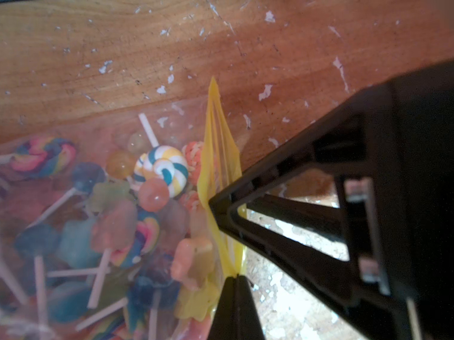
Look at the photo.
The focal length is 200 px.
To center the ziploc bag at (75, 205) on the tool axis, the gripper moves 8.2 centimeters left and 2.7 centimeters up.
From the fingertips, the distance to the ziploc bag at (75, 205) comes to 8.9 centimeters.
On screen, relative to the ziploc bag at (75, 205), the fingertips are lower.
